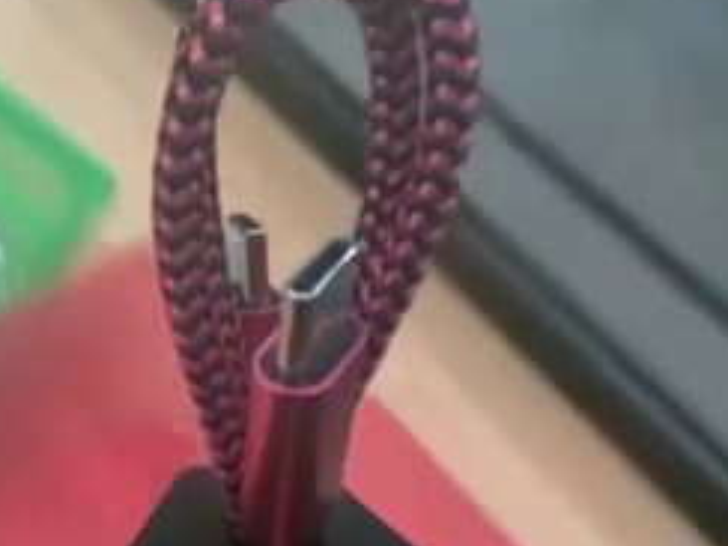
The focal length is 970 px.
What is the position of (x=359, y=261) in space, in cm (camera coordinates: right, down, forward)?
(-0.1, -0.1, 8.5)

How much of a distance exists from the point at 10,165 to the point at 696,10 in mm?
2357

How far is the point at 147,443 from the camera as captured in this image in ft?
0.897

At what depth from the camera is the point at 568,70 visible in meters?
2.100

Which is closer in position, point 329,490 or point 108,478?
point 329,490

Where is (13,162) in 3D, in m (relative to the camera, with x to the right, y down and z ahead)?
(-0.107, -0.034, 0.286)

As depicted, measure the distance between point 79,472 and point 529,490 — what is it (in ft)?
0.473

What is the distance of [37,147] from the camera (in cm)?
28.0

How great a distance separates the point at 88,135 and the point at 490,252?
15.1 centimetres

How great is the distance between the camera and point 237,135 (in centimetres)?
37.7

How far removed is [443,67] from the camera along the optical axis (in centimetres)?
8.2

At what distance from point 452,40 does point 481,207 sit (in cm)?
29.1

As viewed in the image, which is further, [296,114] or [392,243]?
[296,114]

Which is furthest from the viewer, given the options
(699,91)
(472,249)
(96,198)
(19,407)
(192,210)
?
(699,91)

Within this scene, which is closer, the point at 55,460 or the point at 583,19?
the point at 55,460

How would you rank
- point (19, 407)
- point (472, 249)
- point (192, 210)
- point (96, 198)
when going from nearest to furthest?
1. point (192, 210)
2. point (19, 407)
3. point (96, 198)
4. point (472, 249)

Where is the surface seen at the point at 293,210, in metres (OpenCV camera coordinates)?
(-0.027, -0.023, 0.365)

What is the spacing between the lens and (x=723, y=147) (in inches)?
82.07

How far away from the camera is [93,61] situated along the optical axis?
381mm

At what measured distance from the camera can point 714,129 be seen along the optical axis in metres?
2.124

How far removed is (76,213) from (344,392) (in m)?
0.194

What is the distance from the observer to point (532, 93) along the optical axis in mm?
2004
